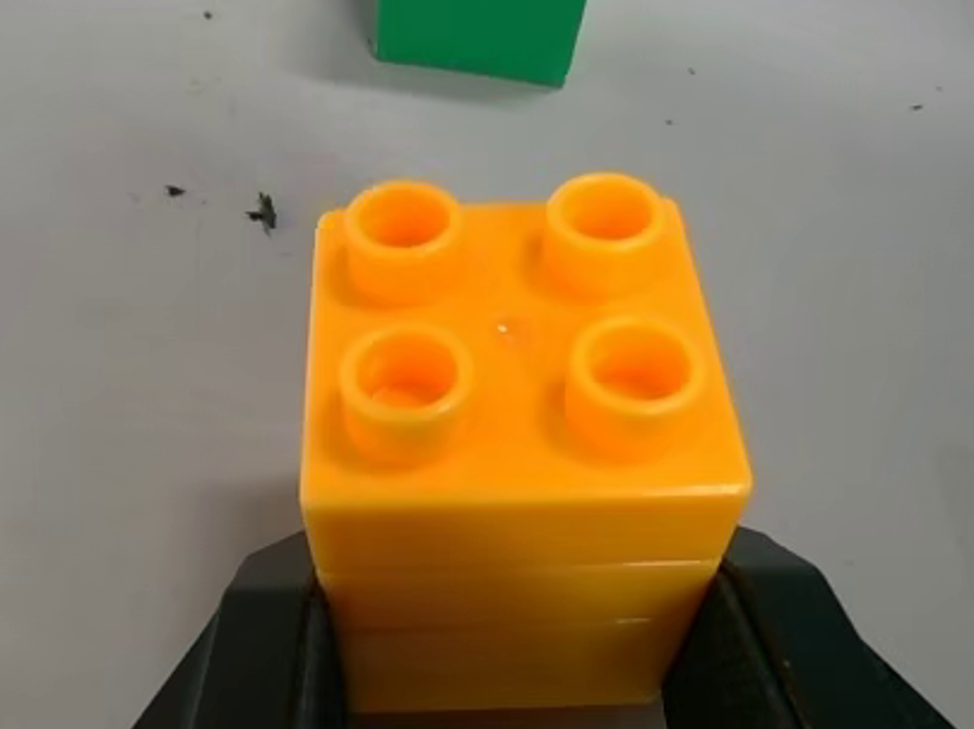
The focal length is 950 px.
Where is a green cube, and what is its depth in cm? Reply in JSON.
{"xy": [499, 18], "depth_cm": 14.7}
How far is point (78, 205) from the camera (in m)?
0.14
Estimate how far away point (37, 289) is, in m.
0.13
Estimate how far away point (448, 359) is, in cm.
7.4
